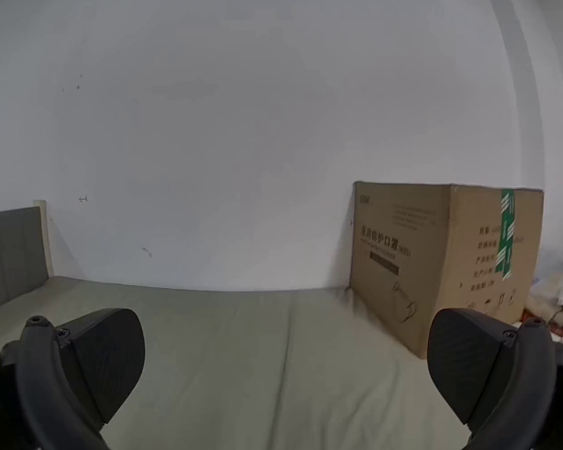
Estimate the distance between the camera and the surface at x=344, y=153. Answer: about 108.7 cm
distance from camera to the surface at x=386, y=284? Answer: about 84.8 cm
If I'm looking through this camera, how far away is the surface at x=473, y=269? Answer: about 57.3 cm
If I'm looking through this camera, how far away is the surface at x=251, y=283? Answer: about 113.1 cm
